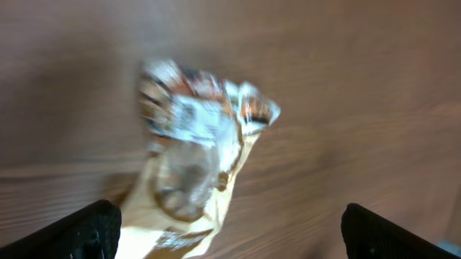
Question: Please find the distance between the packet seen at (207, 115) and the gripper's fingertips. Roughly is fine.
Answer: 5 in

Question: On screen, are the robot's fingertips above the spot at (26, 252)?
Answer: yes

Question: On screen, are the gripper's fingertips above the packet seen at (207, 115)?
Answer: no

